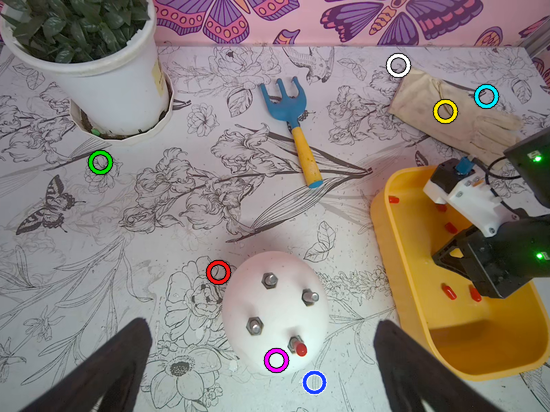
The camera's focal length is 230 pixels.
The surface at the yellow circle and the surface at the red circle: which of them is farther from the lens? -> Probably the surface at the yellow circle.
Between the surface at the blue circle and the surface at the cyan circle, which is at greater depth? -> The surface at the cyan circle is further away.
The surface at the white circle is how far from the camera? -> About 504 millimetres from the camera.
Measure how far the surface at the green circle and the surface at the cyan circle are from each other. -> 755 millimetres
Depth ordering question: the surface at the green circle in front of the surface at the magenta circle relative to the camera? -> No
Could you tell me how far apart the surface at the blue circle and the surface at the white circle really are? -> Best guess: 576 millimetres.
